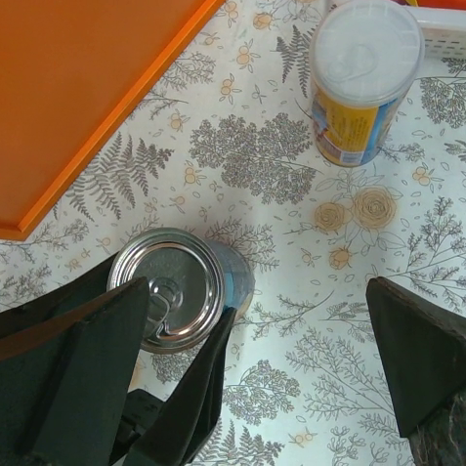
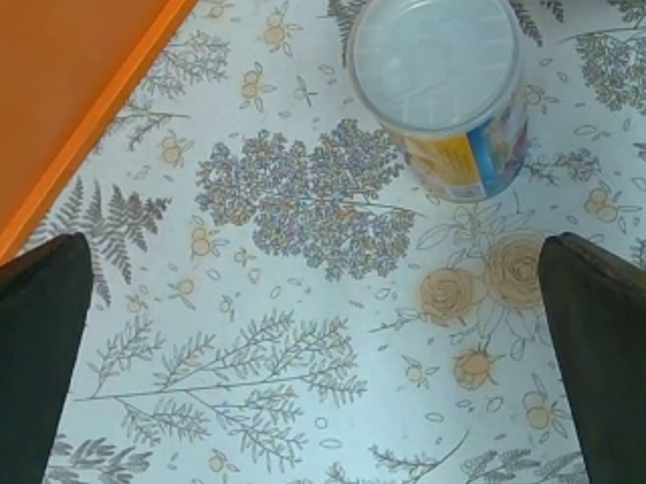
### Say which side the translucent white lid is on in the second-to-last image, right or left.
right

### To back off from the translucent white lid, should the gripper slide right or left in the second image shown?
left

